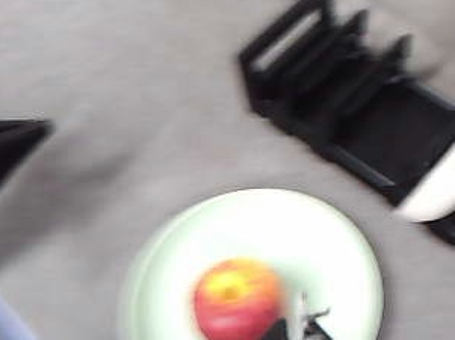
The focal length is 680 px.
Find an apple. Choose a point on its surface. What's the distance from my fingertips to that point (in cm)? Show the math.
Where the fingertips would meet: pixel (297, 336), depth ≈ 13.4 cm
Apple: pixel (236, 301), depth ≈ 50.0 cm
Ahead = object depth - fingertip depth = 50.0 - 13.4 = 36.6 cm
Right of the fingertips ≈ -4.5 cm
Down from the fingertips ≈ 4.5 cm
Distance = sqrt(ahead^2 + right^2 + down^2) = sqrt(36.6^2 + (-4.5)^2 + 4.5^2) = 37.1 cm
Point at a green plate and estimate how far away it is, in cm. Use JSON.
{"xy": [283, 228], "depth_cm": 58.8}
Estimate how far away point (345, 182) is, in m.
0.615
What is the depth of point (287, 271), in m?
0.572
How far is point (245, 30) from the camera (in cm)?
71.6
